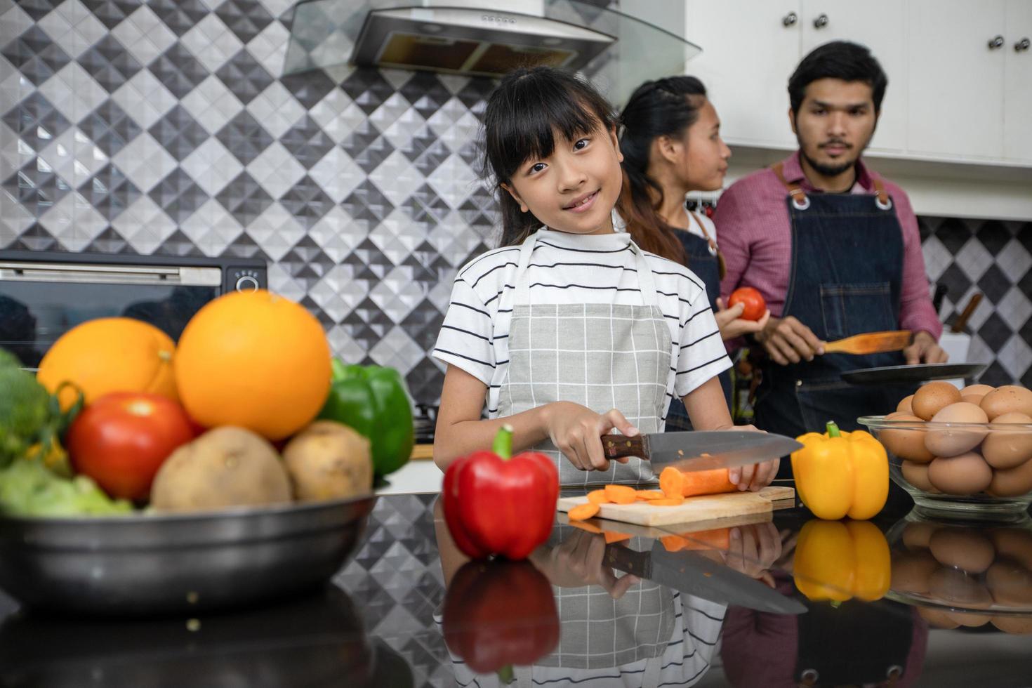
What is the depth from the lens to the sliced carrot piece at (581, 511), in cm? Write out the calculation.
Edge pixels: (567, 515), (600, 508)
Actual size across the line of sight ~ 3.1 cm
Size in the image = sqrt((600 - 567)**2 + (515 - 508)**2) = 34 px
Focal length ~ 890 px
Depth = focal length * actual size / size in the image = 890 * 3.1 / 34 = 81.1 cm
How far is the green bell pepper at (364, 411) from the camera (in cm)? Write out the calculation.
Edge pixels: (376, 365), (376, 480)
Actual size across the line of sight ~ 7.0 cm
Size in the image = 480 - 365 = 115 px
Depth = focal length * actual size / size in the image = 890 * 7.0 / 115 = 54.2 cm
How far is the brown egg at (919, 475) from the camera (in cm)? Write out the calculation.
Edge pixels: (902, 462), (938, 493)
Actual size across the line of sight ~ 4.5 cm
Size in the image = sqrt((938 - 902)**2 + (493 - 462)**2) = 48 px
Depth = focal length * actual size / size in the image = 890 * 4.5 / 48 = 83.4 cm
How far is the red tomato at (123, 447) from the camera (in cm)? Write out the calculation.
Edge pixels: (177, 403), (108, 495)
Actual size across the line of sight ~ 5.8 cm
Size in the image = sqrt((177 - 108)**2 + (495 - 403)**2) = 115 px
Depth = focal length * actual size / size in the image = 890 * 5.8 / 115 = 44.9 cm
